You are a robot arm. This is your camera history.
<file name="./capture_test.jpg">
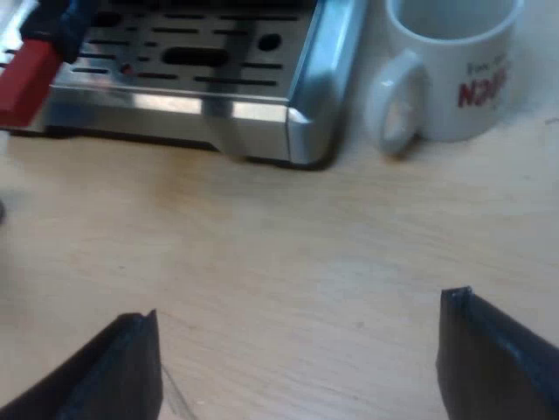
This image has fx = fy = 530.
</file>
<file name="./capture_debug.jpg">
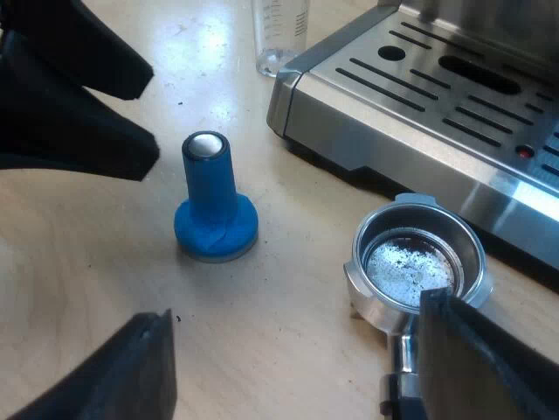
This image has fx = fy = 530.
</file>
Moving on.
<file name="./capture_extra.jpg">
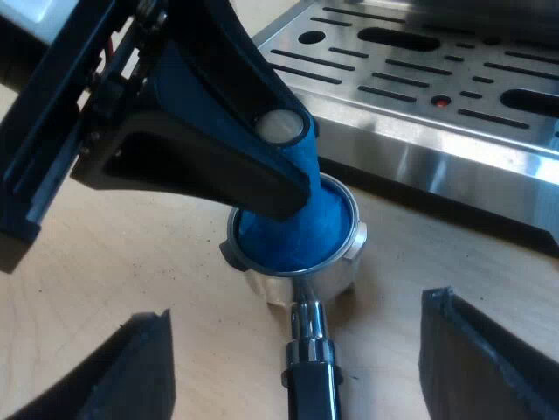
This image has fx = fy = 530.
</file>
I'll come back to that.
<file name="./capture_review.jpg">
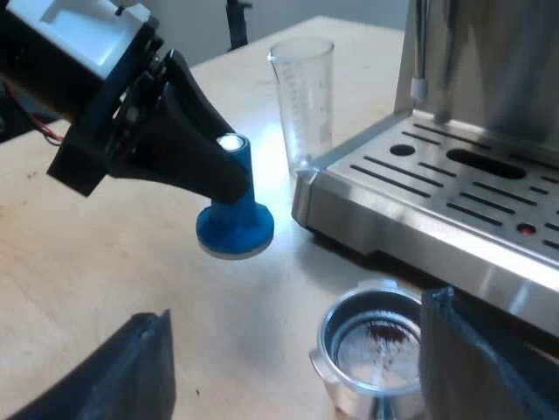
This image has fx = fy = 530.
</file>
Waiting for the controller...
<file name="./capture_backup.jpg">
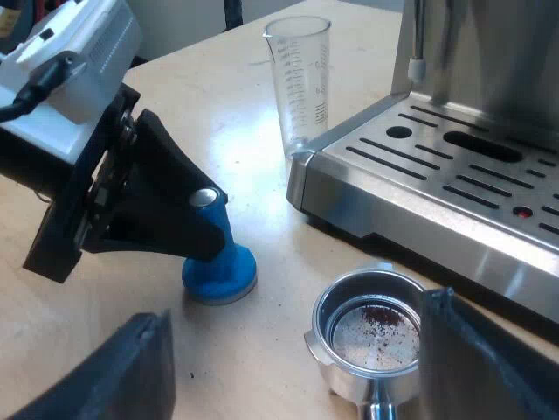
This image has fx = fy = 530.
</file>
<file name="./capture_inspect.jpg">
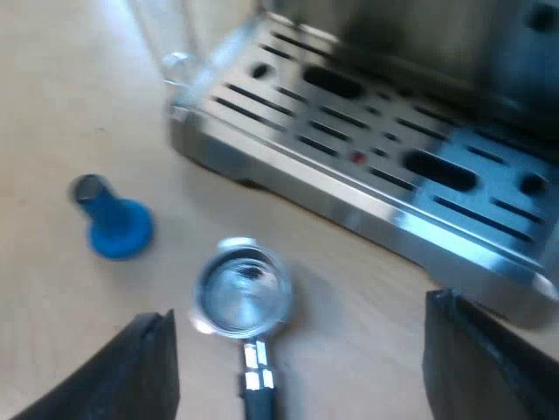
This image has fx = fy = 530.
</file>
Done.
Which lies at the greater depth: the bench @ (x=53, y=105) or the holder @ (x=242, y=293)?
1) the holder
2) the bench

2)

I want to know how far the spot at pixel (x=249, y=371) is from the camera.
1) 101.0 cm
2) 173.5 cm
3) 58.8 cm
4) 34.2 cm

4)

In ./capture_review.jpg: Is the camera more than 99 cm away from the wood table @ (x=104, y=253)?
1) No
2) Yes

1)

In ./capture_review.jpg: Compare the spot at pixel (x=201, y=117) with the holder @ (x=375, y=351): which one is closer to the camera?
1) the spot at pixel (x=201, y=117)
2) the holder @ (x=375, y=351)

2)

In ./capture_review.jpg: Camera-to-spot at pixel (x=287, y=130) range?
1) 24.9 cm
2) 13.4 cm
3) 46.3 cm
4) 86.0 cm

3)

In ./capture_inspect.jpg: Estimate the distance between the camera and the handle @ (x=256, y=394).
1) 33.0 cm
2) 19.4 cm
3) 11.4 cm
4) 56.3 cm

1)

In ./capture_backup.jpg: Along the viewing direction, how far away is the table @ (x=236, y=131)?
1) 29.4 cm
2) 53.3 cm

2)

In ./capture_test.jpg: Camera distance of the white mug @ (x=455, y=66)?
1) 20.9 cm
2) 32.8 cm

2)

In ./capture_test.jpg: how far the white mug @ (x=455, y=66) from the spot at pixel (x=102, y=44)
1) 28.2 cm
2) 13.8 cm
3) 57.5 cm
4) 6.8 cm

1)

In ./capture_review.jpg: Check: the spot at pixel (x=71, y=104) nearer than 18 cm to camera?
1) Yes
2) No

2)

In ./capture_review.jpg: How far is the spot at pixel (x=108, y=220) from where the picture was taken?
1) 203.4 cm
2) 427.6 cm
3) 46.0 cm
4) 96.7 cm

3)

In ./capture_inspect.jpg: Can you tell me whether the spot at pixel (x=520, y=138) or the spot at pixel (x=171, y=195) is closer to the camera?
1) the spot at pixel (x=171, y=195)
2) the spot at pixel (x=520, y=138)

2)

